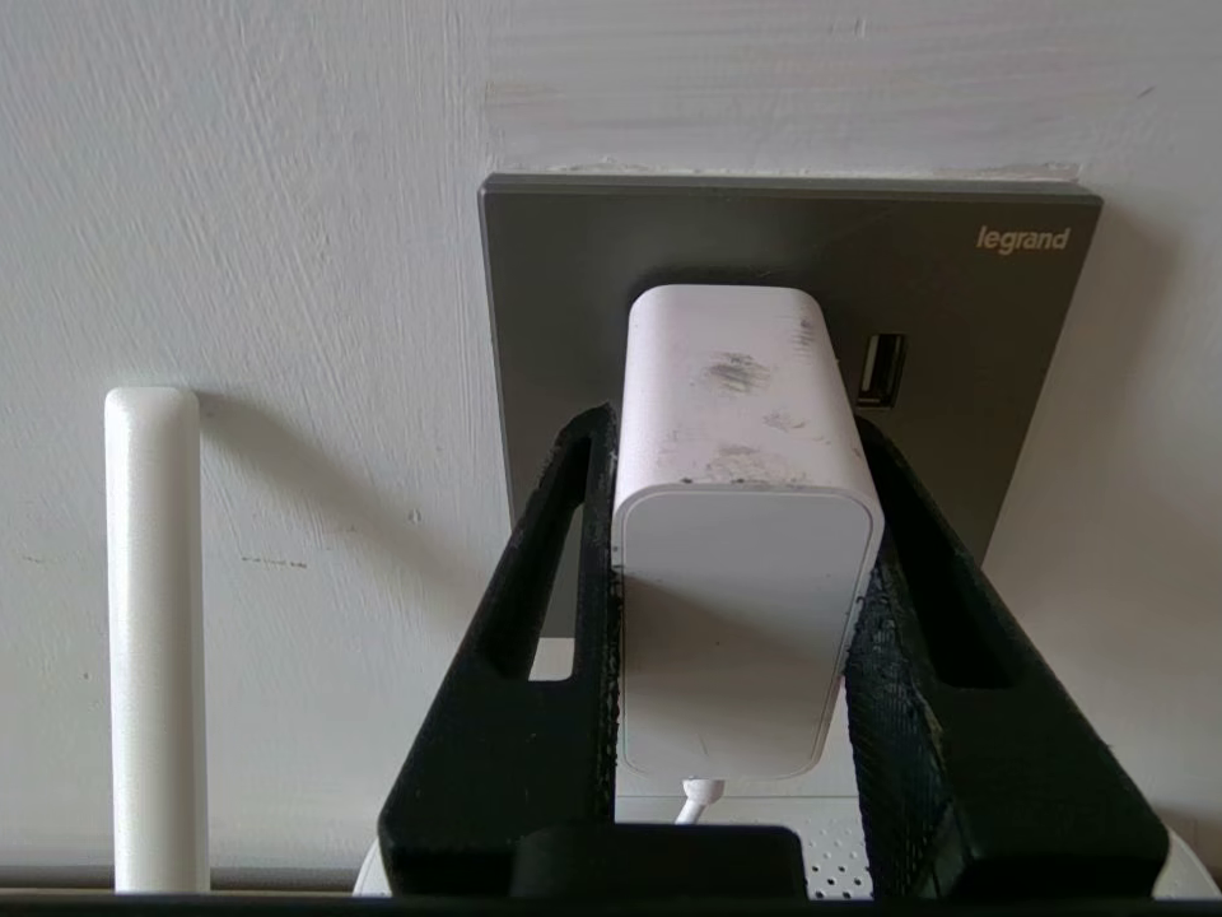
Treating the image as a 2D array with row 0 at the bottom, is the dark grey wall socket in a higher-numbered row than the white adapter?
=> yes
If the robot collected items in top-down order as shown in the photo, which of the white adapter or the dark grey wall socket would be collected later?
=> the white adapter
